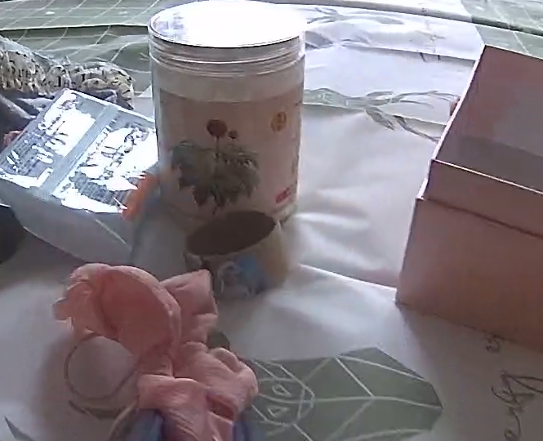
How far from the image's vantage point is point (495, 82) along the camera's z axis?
37.8 cm

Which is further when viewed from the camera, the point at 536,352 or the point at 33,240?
the point at 33,240

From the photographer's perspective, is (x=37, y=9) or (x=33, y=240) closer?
(x=33, y=240)

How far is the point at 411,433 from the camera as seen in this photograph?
0.201 metres

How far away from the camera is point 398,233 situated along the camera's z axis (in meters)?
0.308

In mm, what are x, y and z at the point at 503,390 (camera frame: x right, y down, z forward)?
(91, 63, 217)

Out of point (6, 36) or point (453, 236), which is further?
point (6, 36)

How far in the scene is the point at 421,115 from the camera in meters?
0.441

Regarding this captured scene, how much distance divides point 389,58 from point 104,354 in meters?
0.439

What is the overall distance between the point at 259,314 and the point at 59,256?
10.3cm

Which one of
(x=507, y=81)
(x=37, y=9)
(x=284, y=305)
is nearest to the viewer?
(x=284, y=305)

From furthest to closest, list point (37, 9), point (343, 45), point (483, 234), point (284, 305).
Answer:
point (37, 9), point (343, 45), point (284, 305), point (483, 234)

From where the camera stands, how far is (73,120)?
332mm

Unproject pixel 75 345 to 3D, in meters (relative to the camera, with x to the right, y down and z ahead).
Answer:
(-0.077, 0.049, 0.230)

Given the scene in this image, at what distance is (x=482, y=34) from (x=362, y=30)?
15.7 centimetres

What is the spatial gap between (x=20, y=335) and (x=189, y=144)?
0.117 meters

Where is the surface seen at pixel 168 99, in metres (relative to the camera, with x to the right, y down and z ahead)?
(-0.047, -0.058, 0.281)

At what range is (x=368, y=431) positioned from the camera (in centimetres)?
20.1

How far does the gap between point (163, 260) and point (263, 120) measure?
8.1 cm

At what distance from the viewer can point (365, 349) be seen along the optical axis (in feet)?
0.767

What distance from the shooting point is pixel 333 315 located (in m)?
0.251

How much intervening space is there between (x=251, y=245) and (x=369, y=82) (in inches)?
11.45

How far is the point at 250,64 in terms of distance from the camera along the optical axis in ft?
0.863
